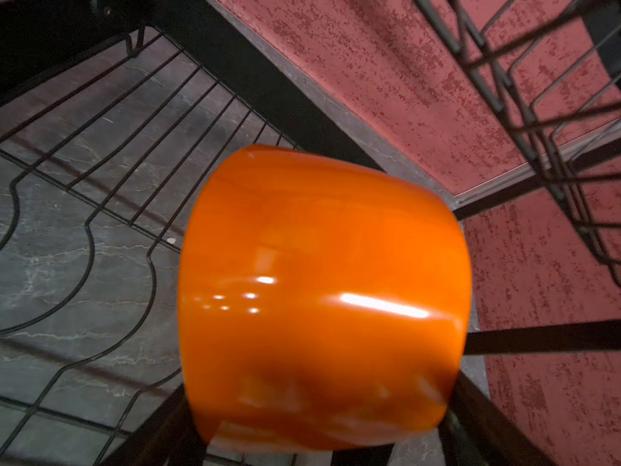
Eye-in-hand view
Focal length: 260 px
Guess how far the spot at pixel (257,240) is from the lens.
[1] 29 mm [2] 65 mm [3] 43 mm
2

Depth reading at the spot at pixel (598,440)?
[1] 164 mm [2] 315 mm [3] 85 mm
2

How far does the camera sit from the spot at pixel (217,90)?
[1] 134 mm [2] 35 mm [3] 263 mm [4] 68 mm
3

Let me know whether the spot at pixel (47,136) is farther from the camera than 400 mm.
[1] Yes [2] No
2

